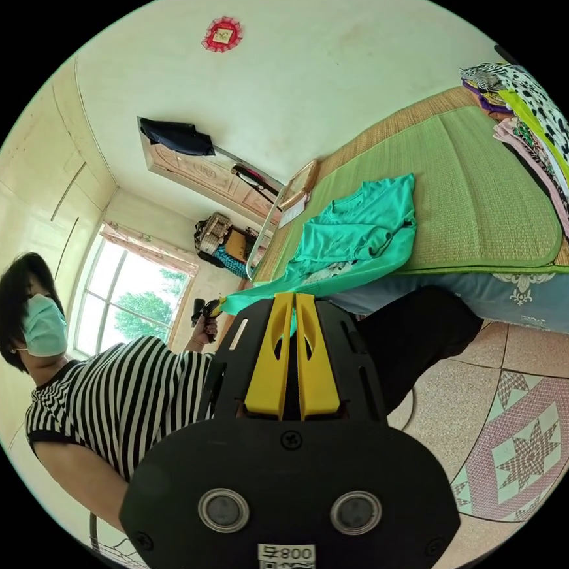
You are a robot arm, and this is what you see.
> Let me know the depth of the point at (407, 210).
Depth: 394mm.
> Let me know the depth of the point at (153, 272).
Depth: 2642mm.
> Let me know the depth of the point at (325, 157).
Depth: 1068mm.
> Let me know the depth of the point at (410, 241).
Depth: 359mm.
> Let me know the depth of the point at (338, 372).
Depth: 66mm.
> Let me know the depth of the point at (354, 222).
Depth: 577mm.
